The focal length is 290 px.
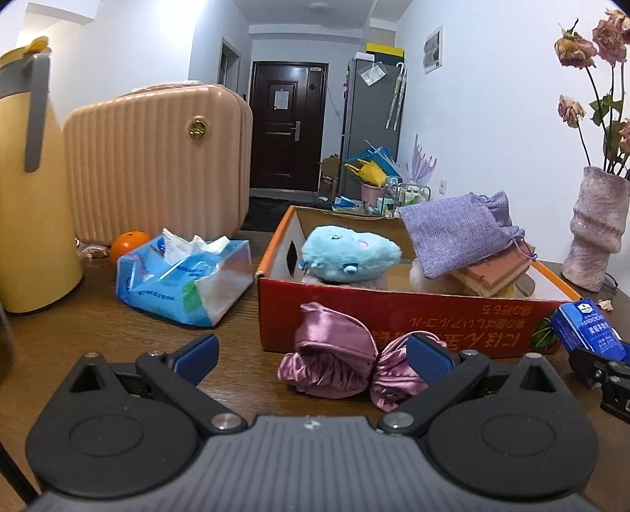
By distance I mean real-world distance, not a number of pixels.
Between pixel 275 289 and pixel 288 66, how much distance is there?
4.642 m

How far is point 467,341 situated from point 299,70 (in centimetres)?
464.2

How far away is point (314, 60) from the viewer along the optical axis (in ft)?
12.046

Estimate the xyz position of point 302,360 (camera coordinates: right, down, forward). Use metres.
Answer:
(-0.008, 0.065, 0.190)

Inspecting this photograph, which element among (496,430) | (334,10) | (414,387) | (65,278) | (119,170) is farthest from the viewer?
(334,10)

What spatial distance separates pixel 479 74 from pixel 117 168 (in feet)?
5.278

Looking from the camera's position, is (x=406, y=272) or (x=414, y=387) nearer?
(x=414, y=387)

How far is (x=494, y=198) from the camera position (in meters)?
0.283

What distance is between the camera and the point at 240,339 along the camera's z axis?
0.816ft

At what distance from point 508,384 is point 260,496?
0.074 m

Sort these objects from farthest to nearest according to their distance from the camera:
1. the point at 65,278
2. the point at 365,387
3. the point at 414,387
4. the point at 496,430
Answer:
the point at 65,278 → the point at 365,387 → the point at 414,387 → the point at 496,430

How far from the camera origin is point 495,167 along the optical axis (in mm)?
1086

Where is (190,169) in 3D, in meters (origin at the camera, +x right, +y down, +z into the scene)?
(-0.155, -0.118, 0.336)

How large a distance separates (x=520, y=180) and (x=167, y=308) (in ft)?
3.956

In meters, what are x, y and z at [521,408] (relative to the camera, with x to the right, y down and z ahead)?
(0.052, 0.037, 0.054)

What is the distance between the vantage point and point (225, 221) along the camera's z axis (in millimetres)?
373

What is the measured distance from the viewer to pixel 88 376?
72 mm

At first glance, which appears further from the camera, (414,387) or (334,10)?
(334,10)

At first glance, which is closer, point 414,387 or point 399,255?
point 414,387

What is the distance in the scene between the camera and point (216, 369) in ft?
0.694

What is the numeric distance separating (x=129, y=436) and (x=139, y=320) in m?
0.246

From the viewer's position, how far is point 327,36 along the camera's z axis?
3397 mm

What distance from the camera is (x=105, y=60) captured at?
1.823m
